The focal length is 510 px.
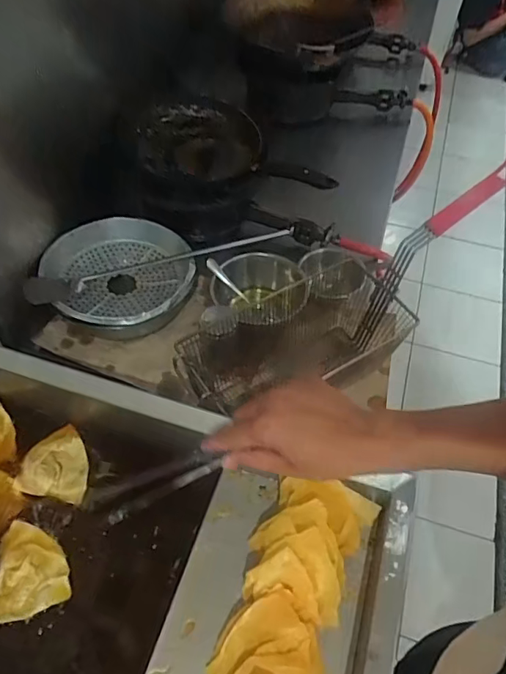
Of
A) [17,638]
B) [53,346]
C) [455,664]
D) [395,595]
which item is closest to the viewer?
[455,664]

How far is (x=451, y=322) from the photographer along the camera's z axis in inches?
80.67

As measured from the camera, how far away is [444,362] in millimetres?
1786

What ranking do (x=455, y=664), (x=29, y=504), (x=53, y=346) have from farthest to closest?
(x=53, y=346) > (x=29, y=504) > (x=455, y=664)

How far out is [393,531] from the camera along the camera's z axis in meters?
0.540

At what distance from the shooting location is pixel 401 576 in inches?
19.92

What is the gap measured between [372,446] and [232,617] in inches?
10.12

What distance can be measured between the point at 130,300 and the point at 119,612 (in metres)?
0.517

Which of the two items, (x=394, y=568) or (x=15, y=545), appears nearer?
(x=394, y=568)

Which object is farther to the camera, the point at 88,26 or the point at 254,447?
the point at 88,26

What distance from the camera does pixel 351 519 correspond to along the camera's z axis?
57.5 centimetres

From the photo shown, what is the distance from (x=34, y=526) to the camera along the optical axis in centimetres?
62.7

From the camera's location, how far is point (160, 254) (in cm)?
99.8

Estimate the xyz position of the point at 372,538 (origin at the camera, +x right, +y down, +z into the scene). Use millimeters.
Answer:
(140, 236, 597)

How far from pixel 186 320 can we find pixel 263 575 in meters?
0.522

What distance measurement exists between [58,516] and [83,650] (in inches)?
5.86

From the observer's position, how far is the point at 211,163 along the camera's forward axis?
1.141 m

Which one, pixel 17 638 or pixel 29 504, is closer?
pixel 17 638

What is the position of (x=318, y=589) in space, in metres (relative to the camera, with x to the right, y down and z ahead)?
(0.067, 0.257, 0.518)

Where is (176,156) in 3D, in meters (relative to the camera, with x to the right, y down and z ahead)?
(-0.162, -0.381, 1.071)

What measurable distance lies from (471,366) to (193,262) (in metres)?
1.254

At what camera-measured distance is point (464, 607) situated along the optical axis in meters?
1.289

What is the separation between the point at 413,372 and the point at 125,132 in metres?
1.245
